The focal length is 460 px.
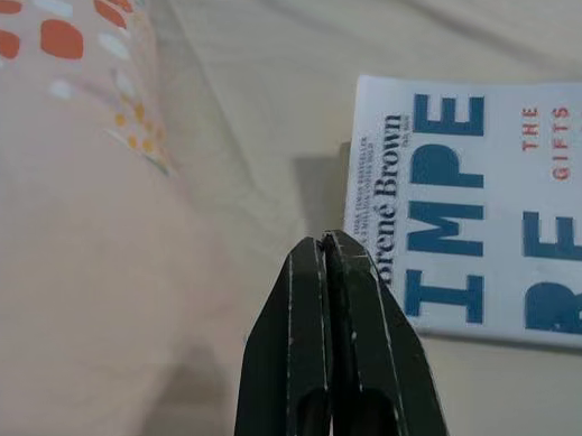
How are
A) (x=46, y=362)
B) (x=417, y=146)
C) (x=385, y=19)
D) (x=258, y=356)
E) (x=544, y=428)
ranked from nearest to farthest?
(x=258, y=356) < (x=46, y=362) < (x=544, y=428) < (x=417, y=146) < (x=385, y=19)

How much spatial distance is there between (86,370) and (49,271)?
1.49 inches

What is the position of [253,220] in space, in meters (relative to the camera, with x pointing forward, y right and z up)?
(0.273, -0.022, -0.001)

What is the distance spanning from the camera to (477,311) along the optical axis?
0.752ft

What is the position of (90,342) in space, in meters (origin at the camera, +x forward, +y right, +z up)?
(0.144, -0.063, -0.039)

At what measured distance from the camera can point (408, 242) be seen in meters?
0.24

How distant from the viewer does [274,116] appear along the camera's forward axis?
35.1 centimetres

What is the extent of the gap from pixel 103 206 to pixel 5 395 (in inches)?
3.13

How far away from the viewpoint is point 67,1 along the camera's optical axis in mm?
292

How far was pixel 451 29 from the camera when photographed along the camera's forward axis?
0.42m

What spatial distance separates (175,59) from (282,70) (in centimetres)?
10.3

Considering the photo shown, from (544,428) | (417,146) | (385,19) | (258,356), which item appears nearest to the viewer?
(258,356)

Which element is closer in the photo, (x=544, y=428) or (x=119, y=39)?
(x=544, y=428)

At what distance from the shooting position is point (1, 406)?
12.3 cm

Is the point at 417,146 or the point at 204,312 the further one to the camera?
the point at 417,146

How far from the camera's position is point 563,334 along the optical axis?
0.22m

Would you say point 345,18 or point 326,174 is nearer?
point 326,174

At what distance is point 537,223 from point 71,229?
22.2 centimetres

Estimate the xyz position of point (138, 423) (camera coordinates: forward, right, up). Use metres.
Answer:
(0.135, -0.045, -0.060)

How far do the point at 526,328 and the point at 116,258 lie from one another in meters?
0.19

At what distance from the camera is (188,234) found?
0.690 feet

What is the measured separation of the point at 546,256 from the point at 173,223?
0.614ft

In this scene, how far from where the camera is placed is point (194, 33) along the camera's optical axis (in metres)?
0.45
